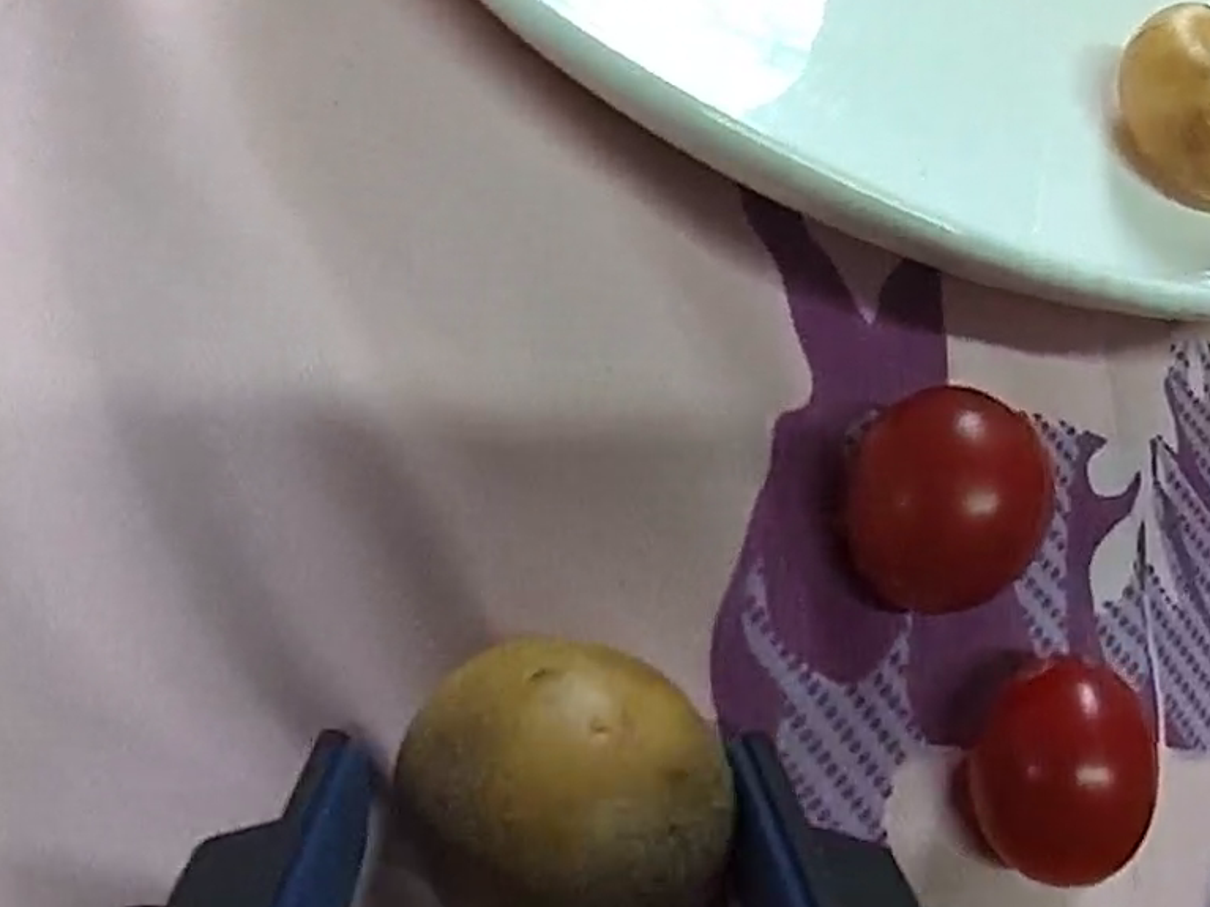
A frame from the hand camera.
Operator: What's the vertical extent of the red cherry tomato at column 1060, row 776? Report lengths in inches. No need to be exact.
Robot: 1 in.
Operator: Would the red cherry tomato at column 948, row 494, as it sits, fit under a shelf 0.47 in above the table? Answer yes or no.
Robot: No.
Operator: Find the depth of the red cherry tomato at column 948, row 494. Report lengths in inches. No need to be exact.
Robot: 5 in.
